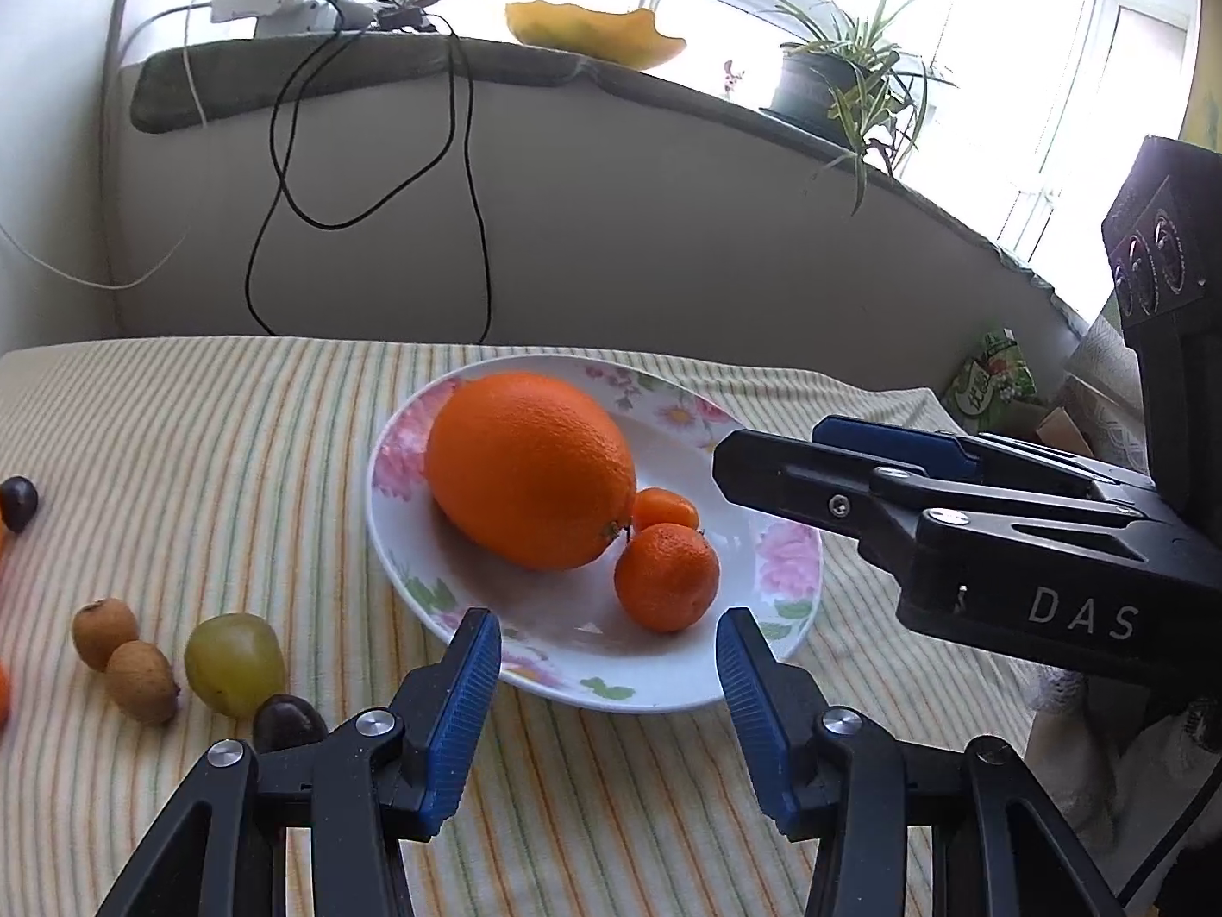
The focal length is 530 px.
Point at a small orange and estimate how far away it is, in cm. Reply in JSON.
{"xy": [669, 567], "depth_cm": 16.9}
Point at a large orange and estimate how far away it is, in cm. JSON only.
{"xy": [525, 461], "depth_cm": 15.5}
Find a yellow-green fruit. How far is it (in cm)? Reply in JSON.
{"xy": [233, 660], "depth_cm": 11.6}
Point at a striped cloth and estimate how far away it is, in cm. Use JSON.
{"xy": [611, 882], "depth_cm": 11.9}
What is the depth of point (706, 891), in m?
0.121
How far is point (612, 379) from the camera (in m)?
0.260
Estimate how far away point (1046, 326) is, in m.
0.714
